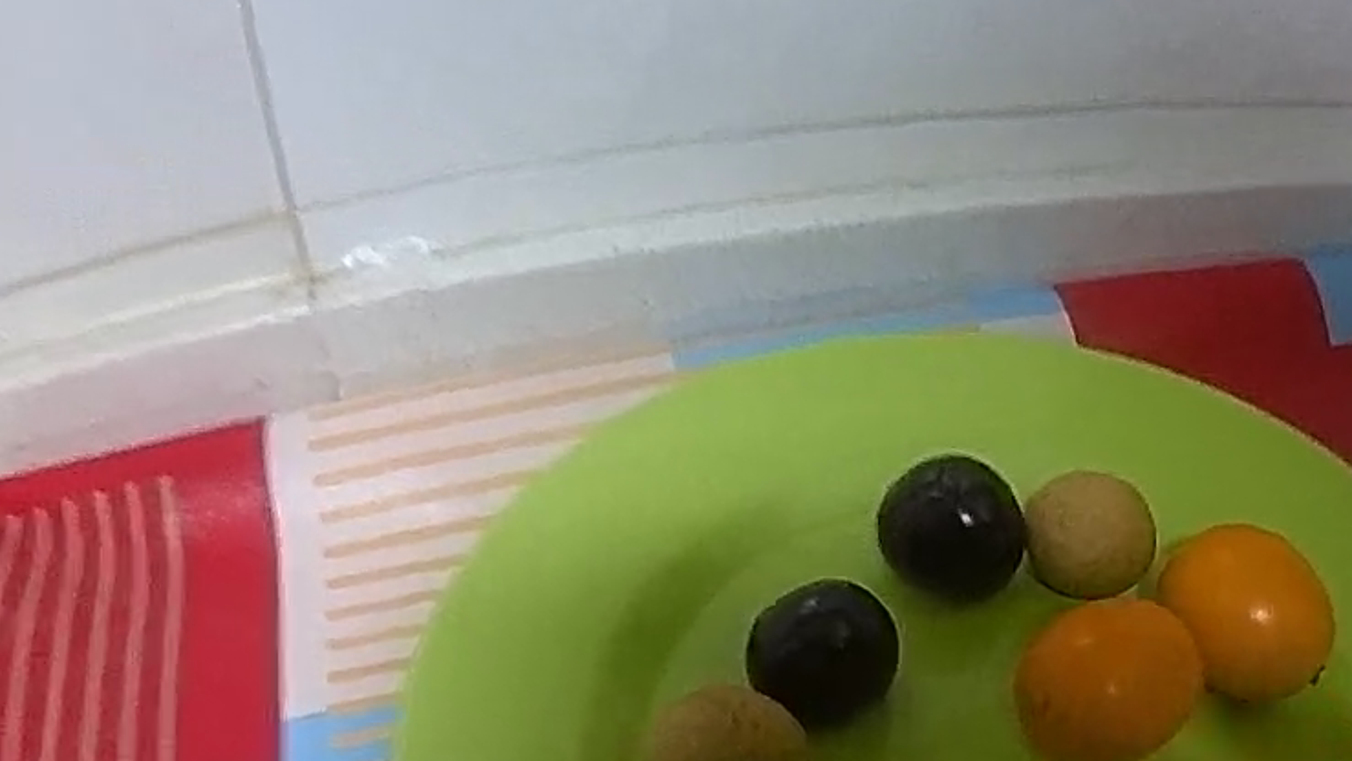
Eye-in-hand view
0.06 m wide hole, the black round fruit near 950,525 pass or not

yes

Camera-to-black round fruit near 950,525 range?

0.220 m

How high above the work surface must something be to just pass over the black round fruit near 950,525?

0.029 m

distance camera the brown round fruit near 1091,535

0.220 m

